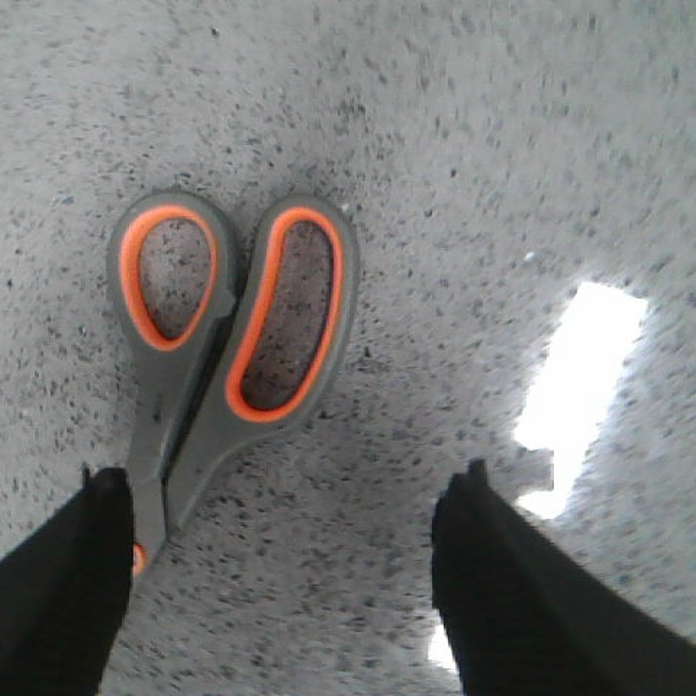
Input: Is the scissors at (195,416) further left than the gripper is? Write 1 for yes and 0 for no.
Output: 1
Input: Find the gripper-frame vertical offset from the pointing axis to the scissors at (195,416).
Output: down: 31 millimetres
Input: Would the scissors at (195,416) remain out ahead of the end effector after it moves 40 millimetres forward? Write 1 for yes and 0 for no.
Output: 1
